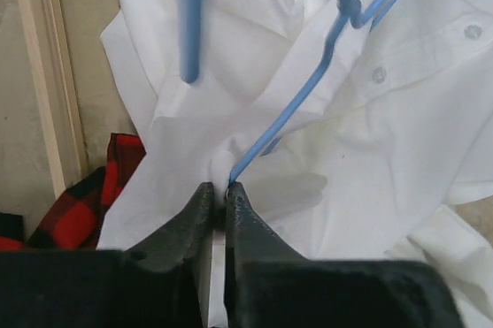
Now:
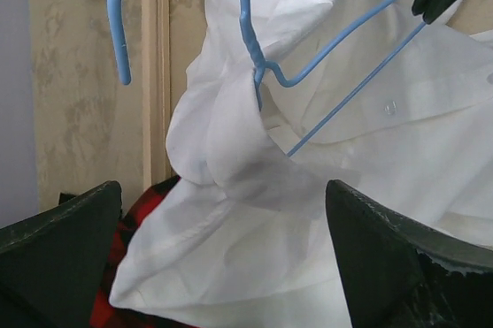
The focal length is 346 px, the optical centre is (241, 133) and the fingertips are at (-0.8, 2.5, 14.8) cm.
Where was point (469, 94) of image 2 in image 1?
[450, 51]
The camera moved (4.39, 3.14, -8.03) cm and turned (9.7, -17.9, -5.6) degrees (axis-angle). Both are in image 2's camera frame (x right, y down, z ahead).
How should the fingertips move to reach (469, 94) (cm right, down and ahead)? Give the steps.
Same point in image 1: (450, 51)
Lens distortion: small
Without the rotation = (450, 51) rotated by (-9.7, 17.9, 5.6) degrees = (637, 129)
Shift in x = 637 - 469 = 168 px
Pixels from centre = 637 - 241 = 396 px
Depth = (focal length * move right - pixels from centre * move ahead) / shift = (346 * 4.39 - 396 * (-8.03)) / 168 = (1518.94 - (-3179.88)) / 168 = 4698.82 / 168 = 28.0 cm
Right of the camera ≈ 18.7 cm
Down from the camera ≈ -3.3 cm
Offset = (right, down, depth) - fingertips = (18.7, -3.3, 28.0) - (-0.8, 2.5, 14.8) = (19.5, -5.8, 13.2) cm
Between the fingers? no
